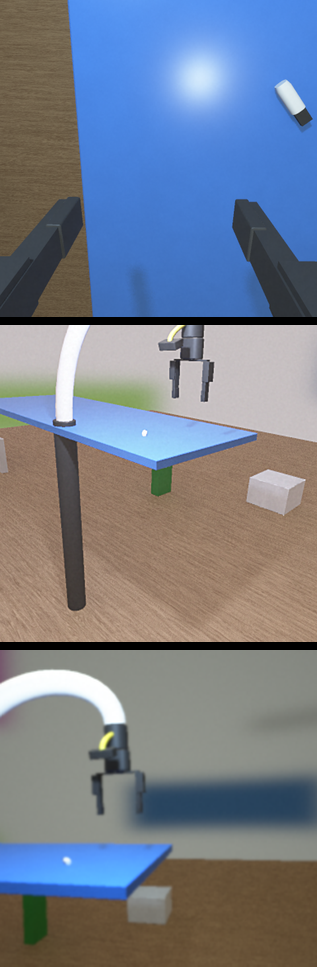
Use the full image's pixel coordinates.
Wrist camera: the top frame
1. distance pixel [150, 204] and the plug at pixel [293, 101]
About 20.9cm.
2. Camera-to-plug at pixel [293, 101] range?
Roughly 26.5cm from the viewpoint.
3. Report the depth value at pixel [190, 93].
Approximately 28.0cm.
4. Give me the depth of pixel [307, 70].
Roughly 26.6cm from the viewpoint.
